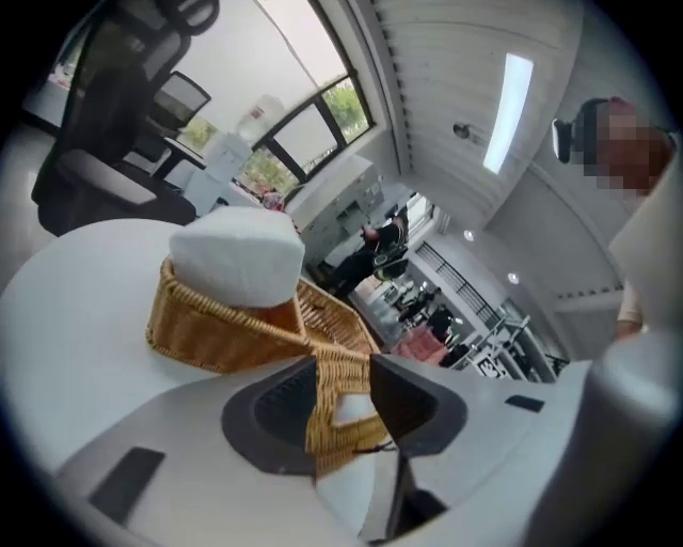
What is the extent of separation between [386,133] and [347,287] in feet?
8.460

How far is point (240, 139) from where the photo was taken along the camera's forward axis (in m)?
0.984

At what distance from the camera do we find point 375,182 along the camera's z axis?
2209 mm

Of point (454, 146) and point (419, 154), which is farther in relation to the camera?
point (419, 154)

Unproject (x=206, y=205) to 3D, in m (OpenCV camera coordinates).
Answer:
(-1.304, -0.682, 1.197)

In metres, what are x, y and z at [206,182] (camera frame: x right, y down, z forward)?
(-1.212, -0.843, 1.055)

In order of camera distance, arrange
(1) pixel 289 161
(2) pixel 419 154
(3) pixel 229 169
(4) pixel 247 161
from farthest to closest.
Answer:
(2) pixel 419 154 > (1) pixel 289 161 > (4) pixel 247 161 > (3) pixel 229 169

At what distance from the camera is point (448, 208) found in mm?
2541

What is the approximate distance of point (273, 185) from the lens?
2.058 meters

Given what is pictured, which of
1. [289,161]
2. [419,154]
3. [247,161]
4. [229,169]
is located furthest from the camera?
[419,154]

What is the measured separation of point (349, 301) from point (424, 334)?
1.378m

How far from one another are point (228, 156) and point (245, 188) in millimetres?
724

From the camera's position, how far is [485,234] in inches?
87.87

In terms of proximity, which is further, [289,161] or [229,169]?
[289,161]

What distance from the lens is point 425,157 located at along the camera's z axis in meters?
2.291

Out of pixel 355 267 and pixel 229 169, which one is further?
pixel 355 267

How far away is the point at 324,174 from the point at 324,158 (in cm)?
32.0

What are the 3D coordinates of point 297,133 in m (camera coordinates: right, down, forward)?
(-0.603, -1.914, 1.678)

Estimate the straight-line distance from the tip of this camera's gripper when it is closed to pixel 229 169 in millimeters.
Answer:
1764

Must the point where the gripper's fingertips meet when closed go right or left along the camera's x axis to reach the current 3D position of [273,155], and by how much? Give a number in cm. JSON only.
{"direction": "left", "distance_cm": 91.2}

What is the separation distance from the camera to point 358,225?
2.580m

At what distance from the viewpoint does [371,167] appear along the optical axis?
195.5 centimetres

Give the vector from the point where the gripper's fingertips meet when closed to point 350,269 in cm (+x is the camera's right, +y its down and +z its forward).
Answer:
(8.6, -13.3, 176.0)

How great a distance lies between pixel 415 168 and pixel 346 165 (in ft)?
5.518

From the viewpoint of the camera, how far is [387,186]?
10.245 ft

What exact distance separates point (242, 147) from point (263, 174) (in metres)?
0.863
